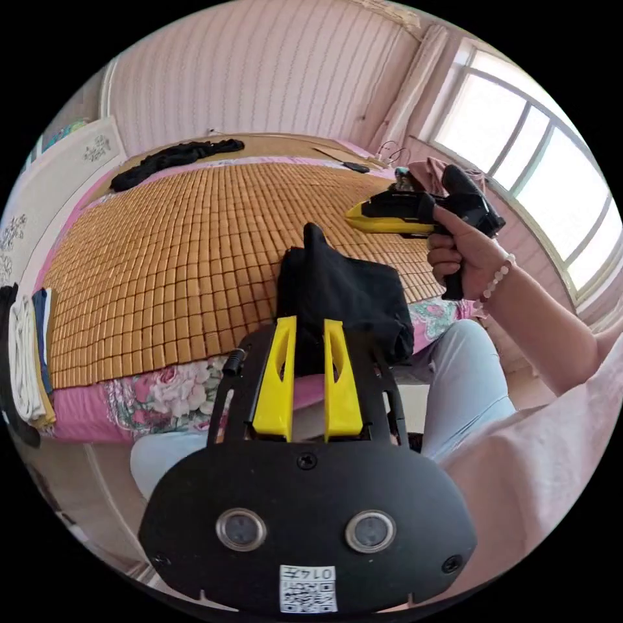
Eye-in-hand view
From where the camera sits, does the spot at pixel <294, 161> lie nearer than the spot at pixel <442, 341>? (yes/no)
no
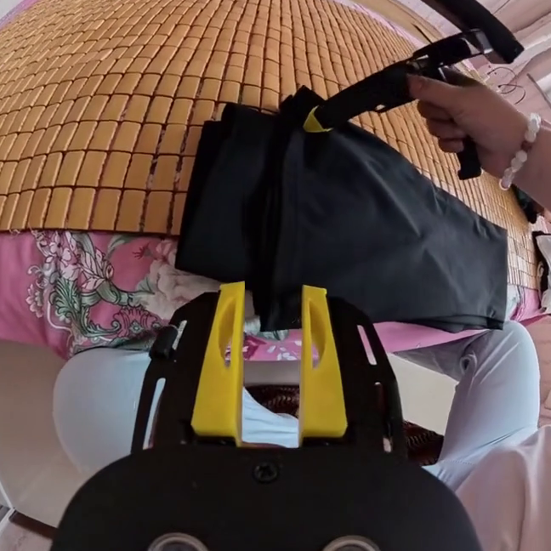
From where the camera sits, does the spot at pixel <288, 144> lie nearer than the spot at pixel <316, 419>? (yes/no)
no
